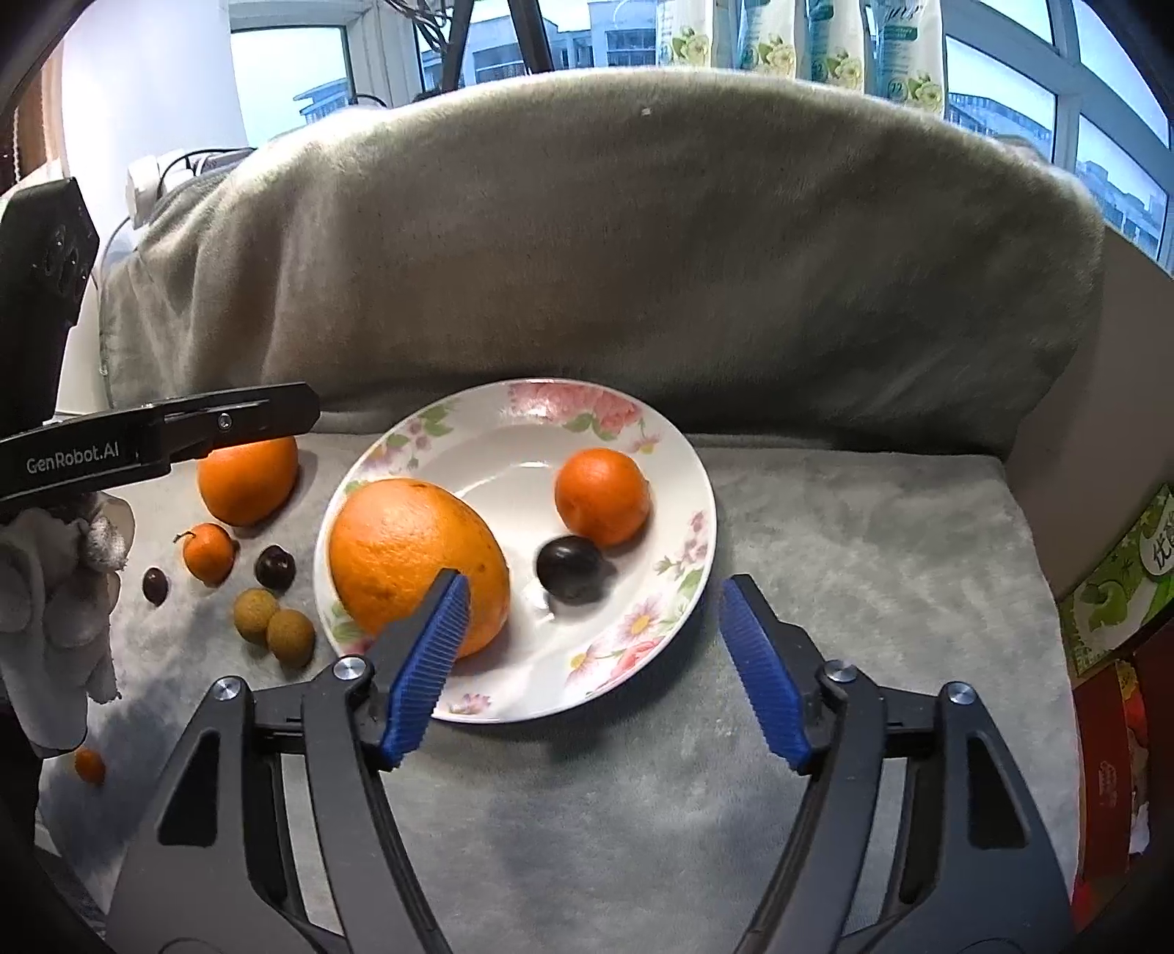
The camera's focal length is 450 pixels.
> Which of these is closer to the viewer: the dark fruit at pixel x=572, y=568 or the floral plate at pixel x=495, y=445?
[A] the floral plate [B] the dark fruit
B
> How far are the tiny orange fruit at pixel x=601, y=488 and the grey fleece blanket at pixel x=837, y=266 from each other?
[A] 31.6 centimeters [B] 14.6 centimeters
B
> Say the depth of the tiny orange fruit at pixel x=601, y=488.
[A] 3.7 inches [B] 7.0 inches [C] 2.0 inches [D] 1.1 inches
B
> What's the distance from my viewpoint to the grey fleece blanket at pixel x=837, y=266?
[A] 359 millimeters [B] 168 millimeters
B
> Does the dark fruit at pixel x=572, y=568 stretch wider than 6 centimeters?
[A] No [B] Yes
A
